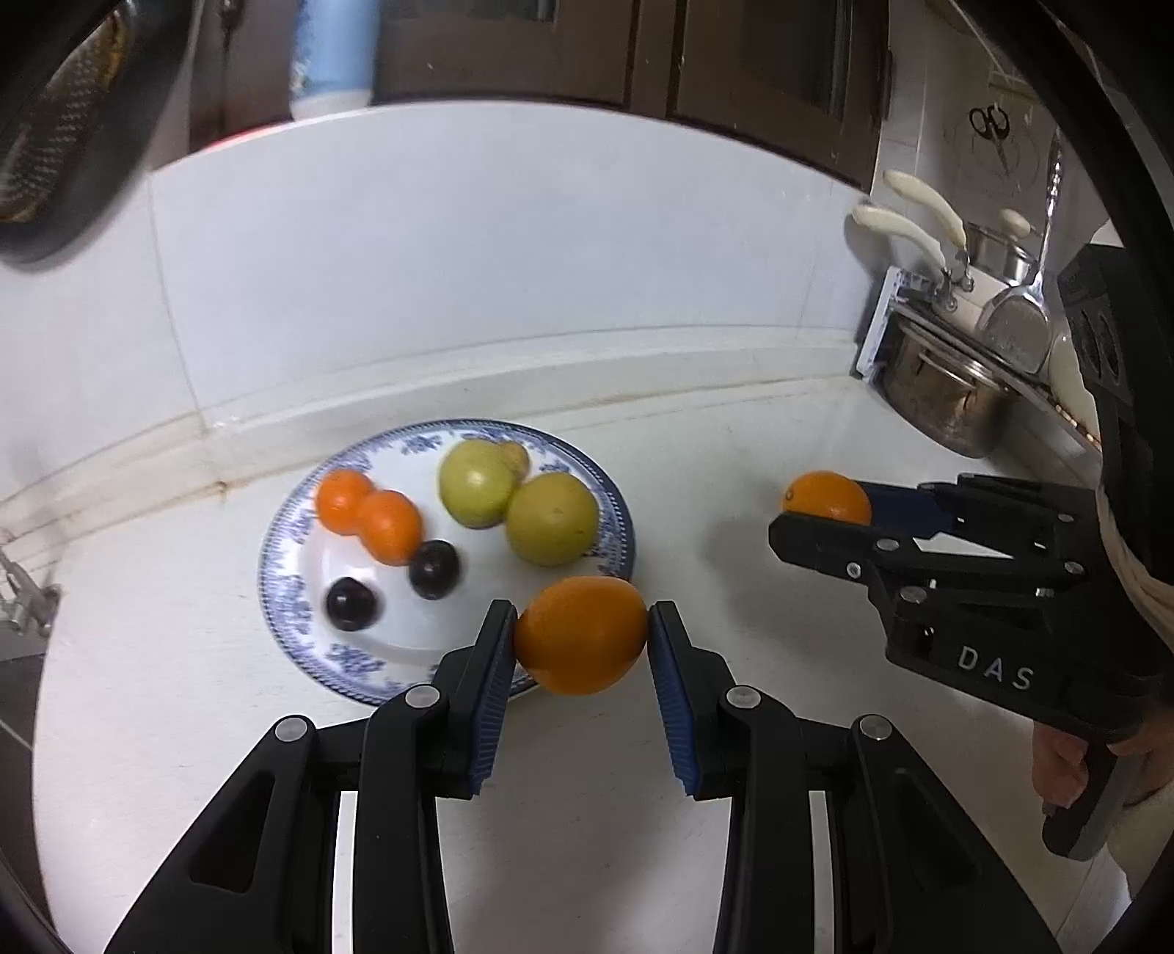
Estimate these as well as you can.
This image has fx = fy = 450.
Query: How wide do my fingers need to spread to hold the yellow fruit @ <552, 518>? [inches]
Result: 1.8 in
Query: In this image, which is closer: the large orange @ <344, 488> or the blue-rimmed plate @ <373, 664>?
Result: the blue-rimmed plate
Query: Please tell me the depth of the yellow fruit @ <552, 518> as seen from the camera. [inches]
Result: 8.7 in
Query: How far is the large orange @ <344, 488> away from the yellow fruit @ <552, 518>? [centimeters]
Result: 12.4 cm
